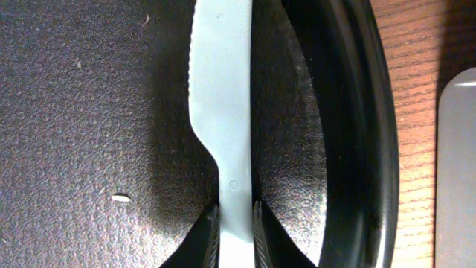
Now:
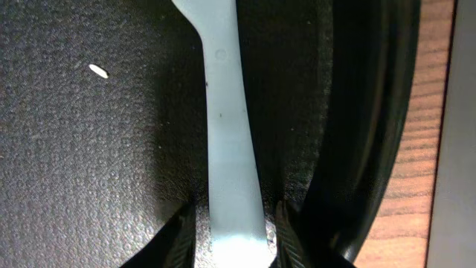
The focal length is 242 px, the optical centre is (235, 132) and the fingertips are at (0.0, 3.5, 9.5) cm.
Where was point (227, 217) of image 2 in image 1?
out of view
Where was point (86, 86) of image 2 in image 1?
[109, 208]
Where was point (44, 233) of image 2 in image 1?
out of view
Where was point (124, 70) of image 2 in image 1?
[142, 193]
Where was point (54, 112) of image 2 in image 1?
[83, 229]
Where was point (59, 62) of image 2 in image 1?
[86, 190]
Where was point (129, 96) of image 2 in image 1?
[147, 214]
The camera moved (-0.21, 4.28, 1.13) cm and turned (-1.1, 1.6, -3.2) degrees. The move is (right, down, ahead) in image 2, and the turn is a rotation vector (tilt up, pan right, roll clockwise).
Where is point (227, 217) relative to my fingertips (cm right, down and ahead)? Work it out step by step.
In image 1: out of view, so can't triangulate
Estimated depth ≈ 9.6 cm
Right of the camera = (x - centre x) × depth / focal length = (227 - 235) × 9.6 / 242 = -0.3 cm
Down from the camera = (y - centre y) × depth / focal length = (217 - 132) × 9.6 / 242 = 3.4 cm
From the fingertips = (right, down, depth) - fingertips = (-0.3, 3.4, 9.6) - (0.0, 3.5, 9.5) = (-0.3, -0.1, 0.1) cm
Between the fingers? yes
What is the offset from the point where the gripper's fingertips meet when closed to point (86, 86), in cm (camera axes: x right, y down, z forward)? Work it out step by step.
In image 1: (109, 208)
Lens distortion: small
Corrected for the turn = (109, 208) rotated by (1.1, -1.6, 3.2) degrees = (97, 197)
Disparity in y = 197 - 86 = 111 px
Pixels from centre = 197 - 132 = 65 px
Depth = (focal length × move down - pixels from centre × move ahead) / disparity = (242 × 4.28 - 65 × 1.13) / 111 = (1035.76 - 73.45) / 111 = 962.31 / 111 = 8.7 cm
Right of the camera = (x - centre x) × depth / focal length = (86 - 235) × 8.7 / 242 = -5.4 cm
Down from the camera = (y - centre y) × depth / focal length = (86 - 132) × 8.7 / 242 = -1.7 cm
From the fingertips = (right, down, depth) - fingertips = (-5.4, -1.7, 8.7) - (0.0, 3.5, 9.5) = (-5.4, -5.2, -0.8) cm
Between the fingers? no
